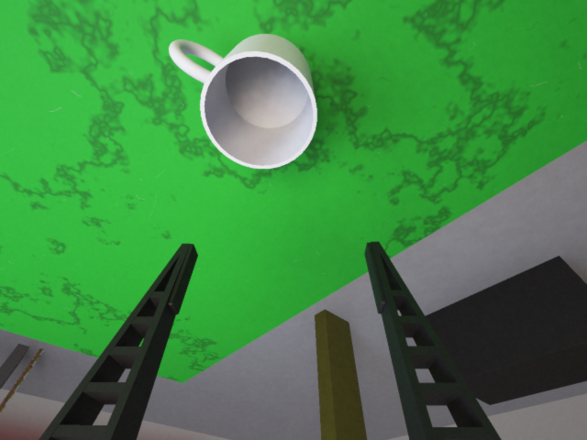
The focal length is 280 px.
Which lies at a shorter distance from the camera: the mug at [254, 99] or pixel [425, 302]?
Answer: mug at [254, 99]
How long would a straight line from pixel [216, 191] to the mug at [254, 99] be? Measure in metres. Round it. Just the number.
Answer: 0.13
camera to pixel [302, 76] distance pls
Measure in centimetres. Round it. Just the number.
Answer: 20
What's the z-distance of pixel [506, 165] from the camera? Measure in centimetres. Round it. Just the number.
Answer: 34
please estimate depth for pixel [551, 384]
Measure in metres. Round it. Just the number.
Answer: 1.70
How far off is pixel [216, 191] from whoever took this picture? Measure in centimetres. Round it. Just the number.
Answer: 37
